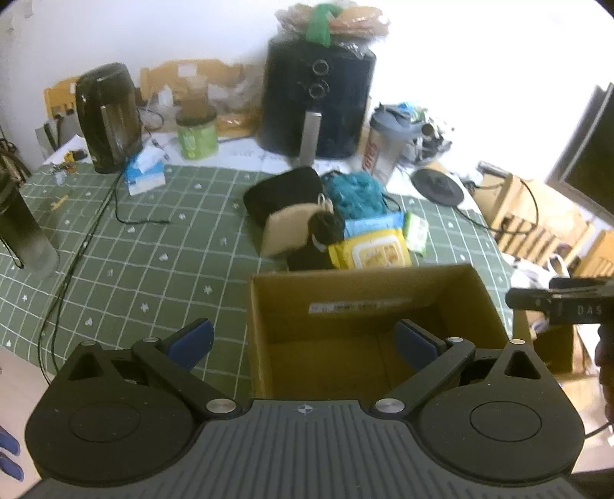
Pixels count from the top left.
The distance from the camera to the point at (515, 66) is 59.6cm.
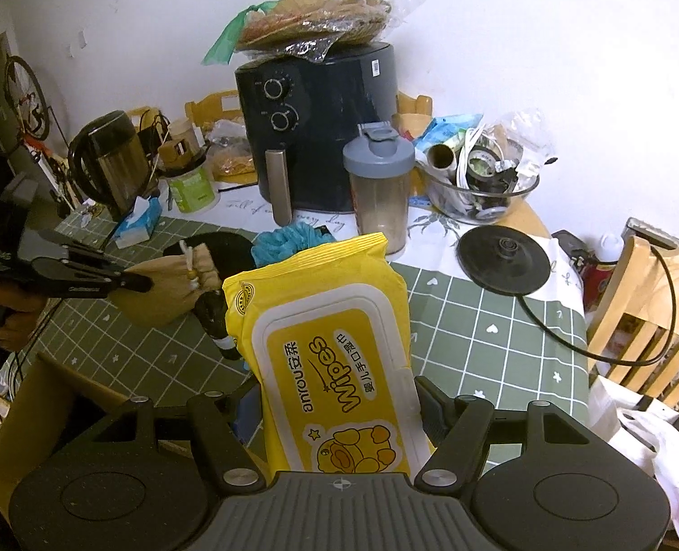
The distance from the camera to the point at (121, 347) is 41.7cm.
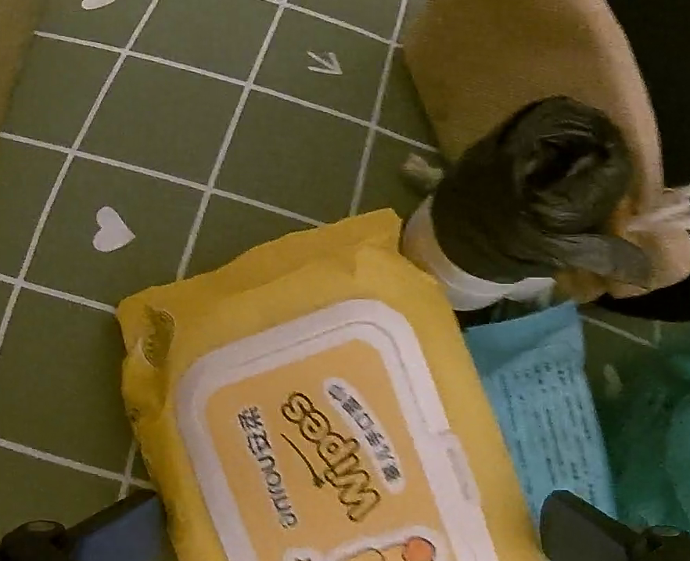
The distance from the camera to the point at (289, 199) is 19.0cm.
